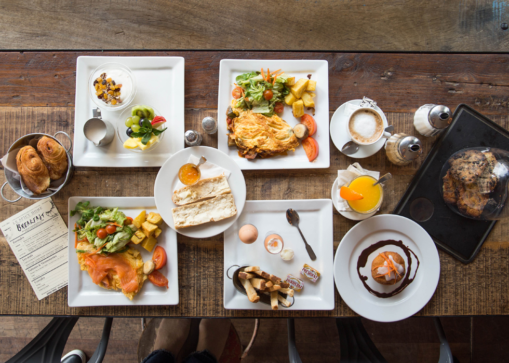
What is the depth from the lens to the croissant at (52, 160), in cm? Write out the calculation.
Edges: (42, 136), (62, 176)
Real span across the view ≈ 9.9 cm
Span in the image = sqrt((62 - 42)^2 + (176 - 136)^2) = 45 px
Focal length ≈ 420 px
Distance = focal length * real span / span in the image = 420 * 9.9 / 45 = 92.4 cm
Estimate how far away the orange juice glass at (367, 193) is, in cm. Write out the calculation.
Edges: (365, 175), (365, 213)
Real span across the view ≈ 8.7 cm
Span in the image = 213 - 175 = 38 px
Distance = focal length * real span / span in the image = 420 * 8.7 / 38 = 96.2 cm
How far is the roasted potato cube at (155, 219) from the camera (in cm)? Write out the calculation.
Edges: (147, 215), (162, 220)
Real span across the view ≈ 3.8 cm
Span in the image = sqrt((162 - 147)^2 + (220 - 215)^2) = 16 px
Distance = focal length * real span / span in the image = 420 * 3.8 / 16 = 99.8 cm
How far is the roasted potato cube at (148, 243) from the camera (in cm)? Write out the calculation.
Edges: (153, 236), (145, 248)
Real span across the view ≈ 3.4 cm
Span in the image = sqrt((153 - 145)^2 + (248 - 236)^2) = 14 px
Distance = focal length * real span / span in the image = 420 * 3.4 / 14 = 102.0 cm
